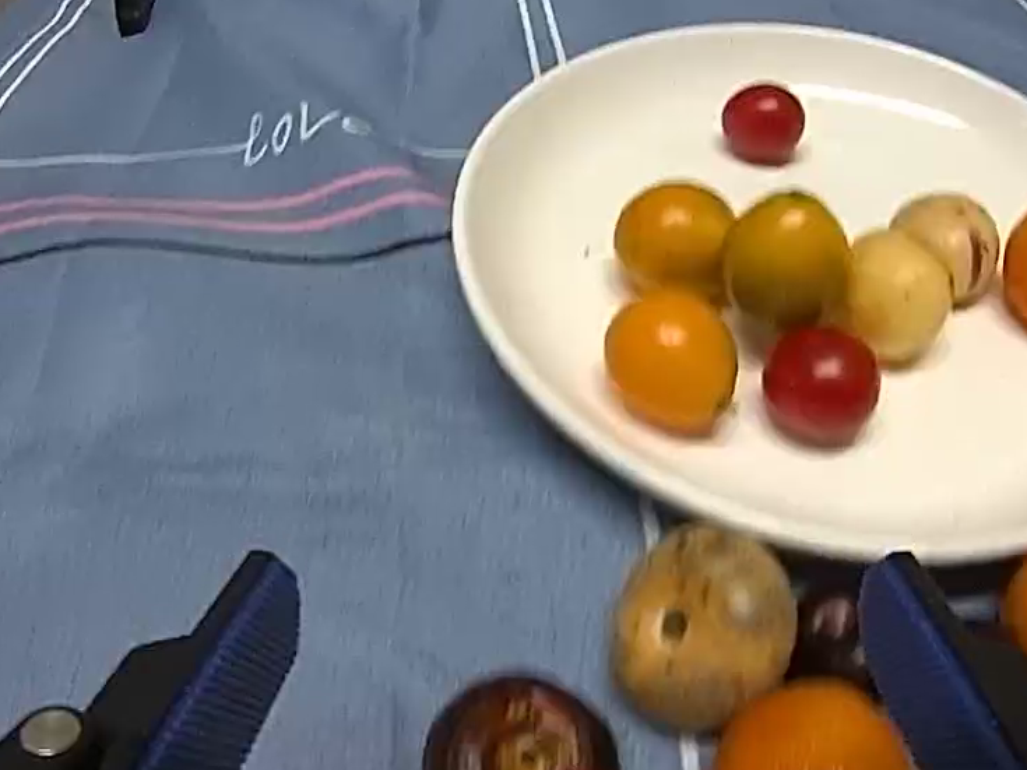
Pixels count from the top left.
Which direction, right or left, gets the white plate at column 1006, row 443 over to the red cherry tomato at column 820, row 380?
Left

Does the red cherry tomato at column 820, row 380 measure more than 2 cm in width? Reply YES or NO.
YES

